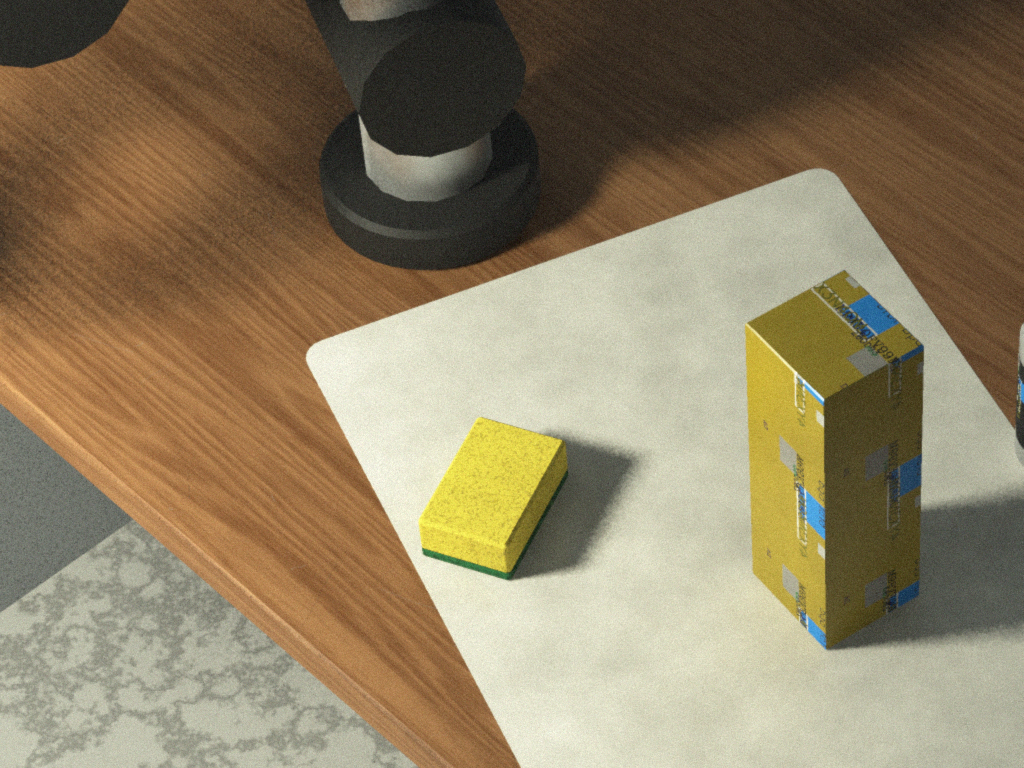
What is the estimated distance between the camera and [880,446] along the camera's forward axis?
201.2cm

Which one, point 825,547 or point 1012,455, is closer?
point 825,547

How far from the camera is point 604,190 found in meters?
2.37

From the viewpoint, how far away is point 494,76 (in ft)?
7.35

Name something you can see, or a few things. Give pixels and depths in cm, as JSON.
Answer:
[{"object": "box", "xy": [835, 457], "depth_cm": 199.4}]

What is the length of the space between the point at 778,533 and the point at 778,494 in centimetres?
3.4

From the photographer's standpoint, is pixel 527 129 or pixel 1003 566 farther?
pixel 527 129

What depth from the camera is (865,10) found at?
8.083 feet

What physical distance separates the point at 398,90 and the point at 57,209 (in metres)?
0.29

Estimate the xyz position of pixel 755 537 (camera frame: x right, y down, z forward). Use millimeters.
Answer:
(138, 87, 2122)

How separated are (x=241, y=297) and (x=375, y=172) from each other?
0.11 meters

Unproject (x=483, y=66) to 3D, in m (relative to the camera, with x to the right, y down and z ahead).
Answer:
(-0.017, -0.189, 2.231)

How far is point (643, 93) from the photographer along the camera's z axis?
7.956ft

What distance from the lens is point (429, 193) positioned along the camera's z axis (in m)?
2.32

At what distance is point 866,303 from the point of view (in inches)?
78.68

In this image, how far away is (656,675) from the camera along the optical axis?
2.11 metres

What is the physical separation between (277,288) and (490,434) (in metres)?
0.21
